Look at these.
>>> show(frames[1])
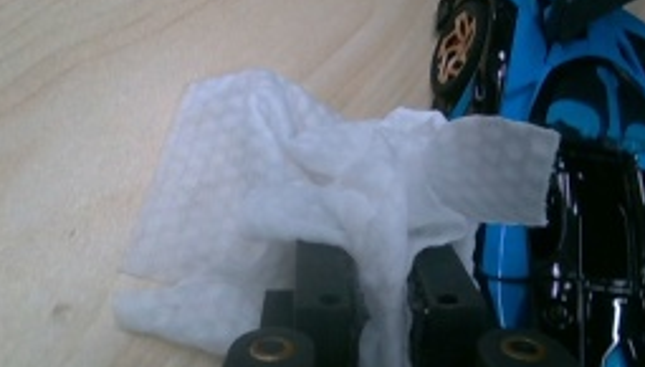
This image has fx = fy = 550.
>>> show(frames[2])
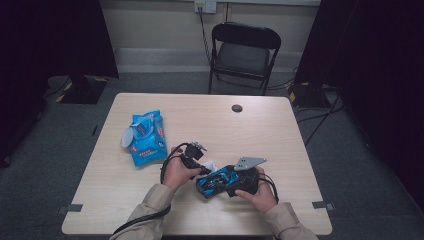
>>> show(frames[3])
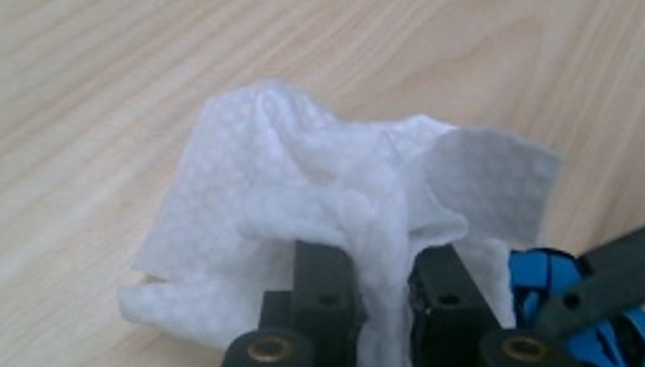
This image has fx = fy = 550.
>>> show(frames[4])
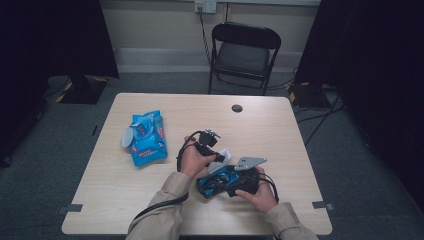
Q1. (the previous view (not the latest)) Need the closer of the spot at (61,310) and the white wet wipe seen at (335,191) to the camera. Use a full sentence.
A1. Between the spot at (61,310) and the white wet wipe seen at (335,191), the lens is nearest to the white wet wipe seen at (335,191).

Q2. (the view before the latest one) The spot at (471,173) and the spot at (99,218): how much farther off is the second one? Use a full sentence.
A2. The depth of the spot at (99,218) minus the depth of the spot at (471,173) comes out to 30 mm.

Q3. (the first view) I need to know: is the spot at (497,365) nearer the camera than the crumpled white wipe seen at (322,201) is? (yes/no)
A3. Yes

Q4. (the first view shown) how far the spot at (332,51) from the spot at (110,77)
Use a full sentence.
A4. The 3D distance between the spot at (332,51) and the spot at (110,77) comes to 51 mm.

